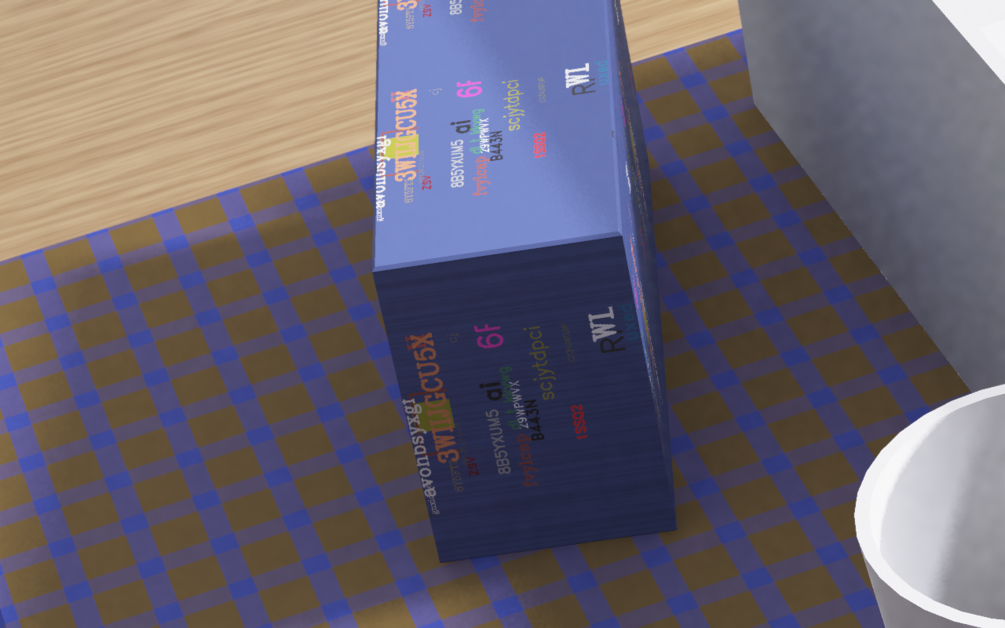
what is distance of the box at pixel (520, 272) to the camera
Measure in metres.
0.935 m
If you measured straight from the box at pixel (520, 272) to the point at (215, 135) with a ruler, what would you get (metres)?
1.397 m
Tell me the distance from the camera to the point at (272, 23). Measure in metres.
2.406 m
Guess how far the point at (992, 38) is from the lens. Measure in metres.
1.123 m
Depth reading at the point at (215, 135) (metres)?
2.319 m
